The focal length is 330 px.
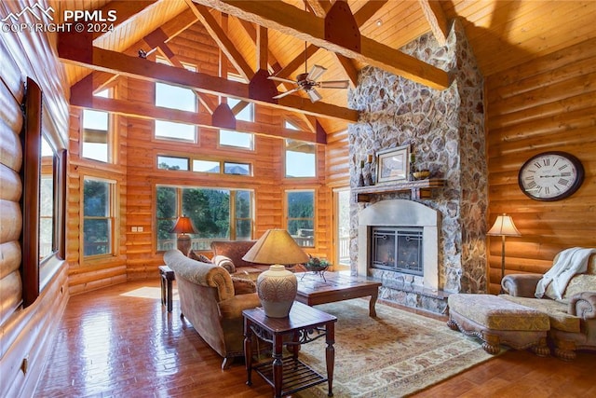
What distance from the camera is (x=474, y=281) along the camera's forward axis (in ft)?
16.2

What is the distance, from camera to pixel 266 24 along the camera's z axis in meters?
3.47

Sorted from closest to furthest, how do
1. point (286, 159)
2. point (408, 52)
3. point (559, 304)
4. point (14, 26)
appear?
point (14, 26) → point (559, 304) → point (408, 52) → point (286, 159)

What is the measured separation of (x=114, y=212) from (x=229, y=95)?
12.2 feet

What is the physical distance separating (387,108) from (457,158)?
5.78 ft

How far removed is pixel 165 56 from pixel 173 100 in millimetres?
1257

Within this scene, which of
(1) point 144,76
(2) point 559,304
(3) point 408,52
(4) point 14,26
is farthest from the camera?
(3) point 408,52

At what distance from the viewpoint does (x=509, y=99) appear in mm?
5059

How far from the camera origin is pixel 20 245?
2.05 meters

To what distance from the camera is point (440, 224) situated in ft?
16.8

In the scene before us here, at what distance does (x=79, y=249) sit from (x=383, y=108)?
20.6 ft

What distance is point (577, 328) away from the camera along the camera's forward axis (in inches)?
129

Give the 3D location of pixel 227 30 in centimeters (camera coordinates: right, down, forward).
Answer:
(-177, -425, 825)

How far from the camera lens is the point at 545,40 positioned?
4.54 m

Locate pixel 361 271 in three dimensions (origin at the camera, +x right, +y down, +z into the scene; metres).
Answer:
(1.24, 1.41, 6.35)

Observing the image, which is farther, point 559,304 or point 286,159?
point 286,159

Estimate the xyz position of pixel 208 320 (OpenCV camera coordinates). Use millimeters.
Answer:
(-893, 1203, 3250)

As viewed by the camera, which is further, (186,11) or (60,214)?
(186,11)

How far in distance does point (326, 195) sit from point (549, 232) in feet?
16.5

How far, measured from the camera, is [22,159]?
6.73ft

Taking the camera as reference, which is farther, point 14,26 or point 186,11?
point 186,11

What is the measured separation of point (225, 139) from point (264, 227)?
256 centimetres

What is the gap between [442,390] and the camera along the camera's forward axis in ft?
8.82
